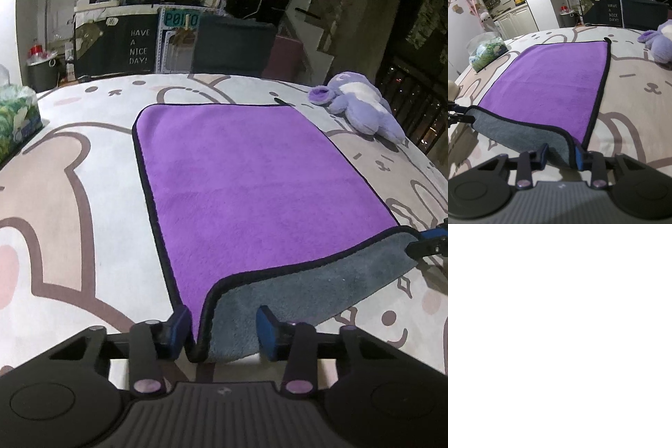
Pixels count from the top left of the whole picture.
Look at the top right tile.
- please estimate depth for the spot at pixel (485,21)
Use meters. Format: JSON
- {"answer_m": 0.805}
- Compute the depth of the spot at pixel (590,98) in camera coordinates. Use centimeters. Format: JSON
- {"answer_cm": 20.9}
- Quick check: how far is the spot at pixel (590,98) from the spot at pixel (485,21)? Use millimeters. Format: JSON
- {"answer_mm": 1251}
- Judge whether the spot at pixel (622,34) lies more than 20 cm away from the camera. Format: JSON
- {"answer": true}
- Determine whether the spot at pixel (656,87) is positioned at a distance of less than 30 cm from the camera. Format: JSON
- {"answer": true}
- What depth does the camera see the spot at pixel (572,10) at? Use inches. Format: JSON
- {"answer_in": 62.8}
